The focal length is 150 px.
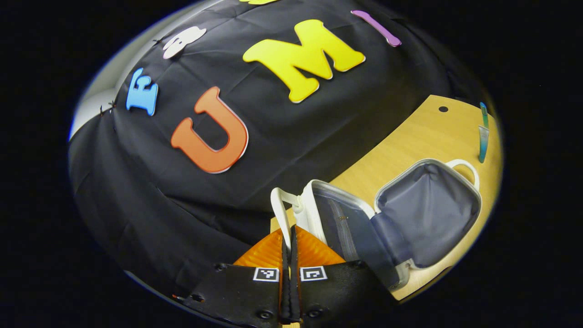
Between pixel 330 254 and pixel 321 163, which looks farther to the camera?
pixel 321 163

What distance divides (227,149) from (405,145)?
63.2cm

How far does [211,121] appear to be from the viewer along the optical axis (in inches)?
15.84

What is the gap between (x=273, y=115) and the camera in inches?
16.20

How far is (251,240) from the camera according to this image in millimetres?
616

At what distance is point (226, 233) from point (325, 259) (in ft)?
2.095

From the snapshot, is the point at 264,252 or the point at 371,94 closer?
the point at 264,252

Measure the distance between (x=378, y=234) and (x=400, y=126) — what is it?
0.516 metres

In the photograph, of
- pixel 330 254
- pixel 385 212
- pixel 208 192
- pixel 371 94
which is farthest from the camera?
pixel 208 192

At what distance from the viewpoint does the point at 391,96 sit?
393 millimetres

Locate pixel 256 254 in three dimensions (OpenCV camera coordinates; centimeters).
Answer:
(-2.5, 7.3, 8.4)

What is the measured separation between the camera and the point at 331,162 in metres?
0.497

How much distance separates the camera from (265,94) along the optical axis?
38.1 cm

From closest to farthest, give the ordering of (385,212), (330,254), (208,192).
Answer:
(330,254), (385,212), (208,192)

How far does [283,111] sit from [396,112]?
1.482 ft

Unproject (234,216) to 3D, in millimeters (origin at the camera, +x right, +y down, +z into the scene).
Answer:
(-247, 253, 567)

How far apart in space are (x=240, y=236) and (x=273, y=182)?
0.375 m

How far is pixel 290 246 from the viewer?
10.1 centimetres

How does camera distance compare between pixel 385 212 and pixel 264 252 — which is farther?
pixel 385 212

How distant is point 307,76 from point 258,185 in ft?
1.477

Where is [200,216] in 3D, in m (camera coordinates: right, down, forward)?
(-0.393, 0.248, 0.505)

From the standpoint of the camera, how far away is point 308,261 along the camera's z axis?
0.077 m

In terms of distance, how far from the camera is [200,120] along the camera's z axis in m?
0.397
